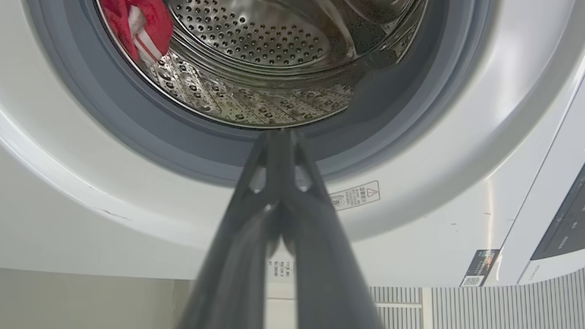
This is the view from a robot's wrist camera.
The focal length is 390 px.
Question: what is distance of the surface at [132, 327] to the camera
Give it in inches. A rough figure will do. Reply in plain English.
Answer: I'd estimate 49 inches.

Question: what is distance of the surface at [582, 17] to the camera
Give it in inches. A rough figure will do. Reply in plain English.
Answer: I'd estimate 10 inches.

Question: what is distance of the surface at [78, 174] to the camera
Give it in inches. A rough figure will do. Reply in plain English.
Answer: I'd estimate 15 inches.

Question: what is distance of the surface at [57, 174] to the camera
Give it in inches. A rough figure will do. Reply in plain English.
Answer: I'd estimate 15 inches.

Question: what is distance of the surface at [453, 69] to the camera
Give it in inches. A rough figure will do. Reply in plain English.
Answer: I'd estimate 12 inches.

Question: what is distance of the surface at [150, 96] to the camera
Give it in inches. A rough figure will do. Reply in plain English.
Answer: I'd estimate 15 inches.

